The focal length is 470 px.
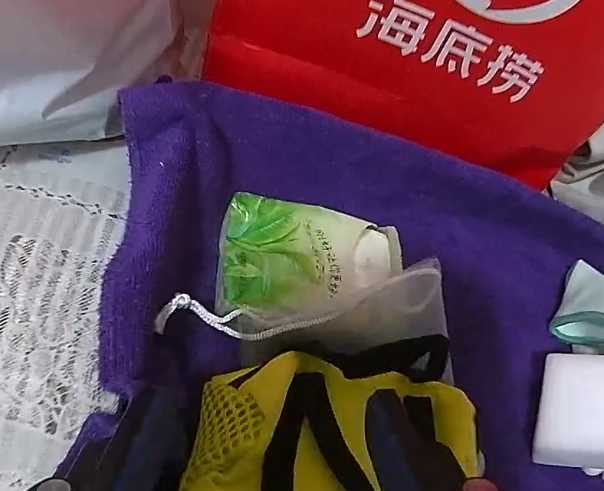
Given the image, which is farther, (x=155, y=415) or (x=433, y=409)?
(x=433, y=409)

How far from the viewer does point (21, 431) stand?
0.447 ft

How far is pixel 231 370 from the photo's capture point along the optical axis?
17.4 cm

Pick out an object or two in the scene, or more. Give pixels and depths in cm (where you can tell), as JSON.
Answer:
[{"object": "green-and-white tissue pack", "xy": [274, 246], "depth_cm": 18.3}, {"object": "yellow pouch", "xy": [319, 452], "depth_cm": 14.3}, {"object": "mint-green cloth", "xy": [599, 314], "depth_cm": 22.0}, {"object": "small mesh drawstring bag", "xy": [372, 306]}, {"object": "purple towel", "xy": [350, 206]}]

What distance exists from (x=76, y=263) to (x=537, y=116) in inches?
9.65

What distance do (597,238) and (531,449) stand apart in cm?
15.8

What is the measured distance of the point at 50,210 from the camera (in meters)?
0.188

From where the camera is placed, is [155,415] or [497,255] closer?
[155,415]

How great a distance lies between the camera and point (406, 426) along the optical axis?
0.322ft

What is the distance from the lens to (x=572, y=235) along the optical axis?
27.7cm

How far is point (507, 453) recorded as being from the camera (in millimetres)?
195

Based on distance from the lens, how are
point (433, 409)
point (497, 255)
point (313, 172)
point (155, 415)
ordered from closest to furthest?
1. point (155, 415)
2. point (433, 409)
3. point (313, 172)
4. point (497, 255)

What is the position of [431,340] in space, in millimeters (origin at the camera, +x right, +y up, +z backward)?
(45, -32, -156)

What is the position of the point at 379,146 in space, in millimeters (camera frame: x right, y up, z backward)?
(39, 50, -232)

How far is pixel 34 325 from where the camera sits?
159 millimetres

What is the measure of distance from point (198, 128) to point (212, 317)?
84 mm

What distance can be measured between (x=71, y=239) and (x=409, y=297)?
0.140m

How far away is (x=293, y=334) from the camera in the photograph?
0.164 meters
